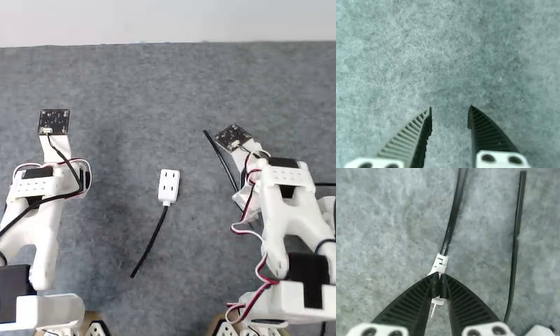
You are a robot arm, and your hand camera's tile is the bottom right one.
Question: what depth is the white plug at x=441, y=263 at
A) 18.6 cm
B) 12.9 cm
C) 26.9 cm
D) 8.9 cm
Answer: B)

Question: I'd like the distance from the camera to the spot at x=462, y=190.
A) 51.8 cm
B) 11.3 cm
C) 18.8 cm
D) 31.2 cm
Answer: B)

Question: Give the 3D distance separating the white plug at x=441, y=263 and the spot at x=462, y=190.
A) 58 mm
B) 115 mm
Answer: A)

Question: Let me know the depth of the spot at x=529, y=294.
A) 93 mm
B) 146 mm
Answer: B)

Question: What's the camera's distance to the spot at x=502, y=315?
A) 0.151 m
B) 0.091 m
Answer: A)

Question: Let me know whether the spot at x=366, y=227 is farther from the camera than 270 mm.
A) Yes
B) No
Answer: B)

